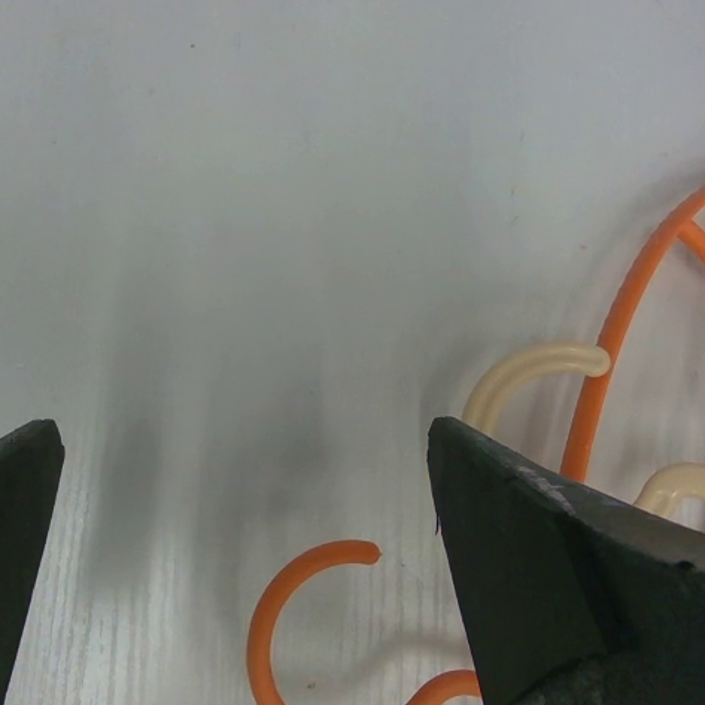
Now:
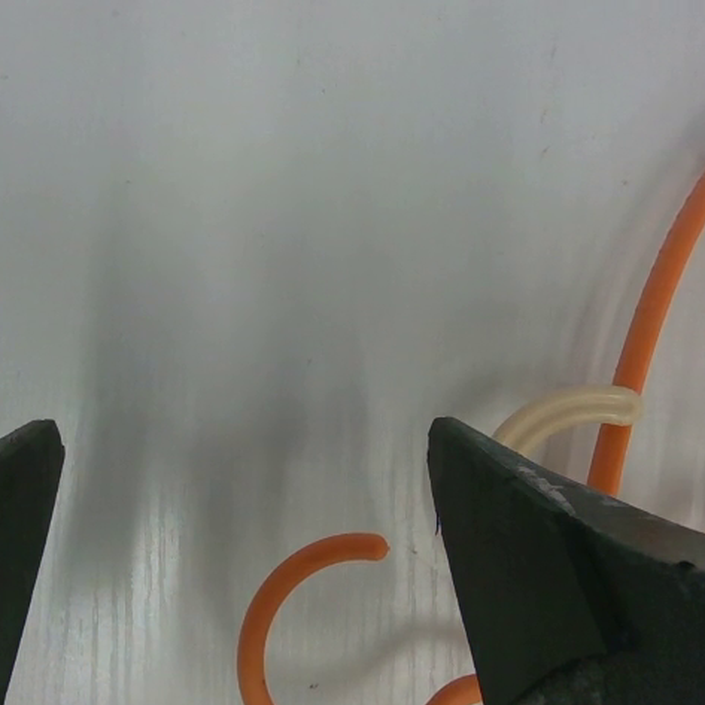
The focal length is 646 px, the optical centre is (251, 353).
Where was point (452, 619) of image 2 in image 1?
[436, 628]
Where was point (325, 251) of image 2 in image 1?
[327, 296]
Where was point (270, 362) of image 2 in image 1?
[277, 392]
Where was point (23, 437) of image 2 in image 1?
on the gripper
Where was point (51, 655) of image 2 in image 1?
[73, 652]
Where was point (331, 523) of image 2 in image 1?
[329, 536]
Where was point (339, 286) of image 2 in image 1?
[338, 327]
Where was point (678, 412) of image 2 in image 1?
[632, 444]
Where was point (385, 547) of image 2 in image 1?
[377, 553]
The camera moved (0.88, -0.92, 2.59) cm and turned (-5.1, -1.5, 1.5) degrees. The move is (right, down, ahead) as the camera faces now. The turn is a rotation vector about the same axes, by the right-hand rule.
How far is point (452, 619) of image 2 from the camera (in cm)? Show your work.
Match in image 1: (436, 628)
Lens distortion: small
Corrected for the turn = (436, 628) rotated by (5.1, 1.5, -1.5) degrees = (454, 559)
Shift in y = 559 - 619 = -60 px
Pixels from centre = 559 - 353 = 206 px
Depth = (focal length * move down - pixels from centre * move ahead) / shift = (646 * (-0.92) - 206 * 2.59) / (-60) = (-594.32 - 533.54) / (-60) = -1127.86 / (-60) = 18.8 cm
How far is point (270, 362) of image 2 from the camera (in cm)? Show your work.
Match in image 1: (277, 392)
Lens distortion: small
Corrected for the turn = (277, 392) rotated by (5.1, 1.5, -1.5) degrees = (294, 334)
Shift in y = 334 - 362 = -28 px
Pixels from centre = 334 - 353 = -19 px
Depth = (focal length * move down - pixels from centre * move ahead) / shift = (646 * (-0.92) - (-19) * 2.59) / (-28) = (-594.32 - (-49.21)) / (-28) = -545.11 / (-28) = 19.5 cm
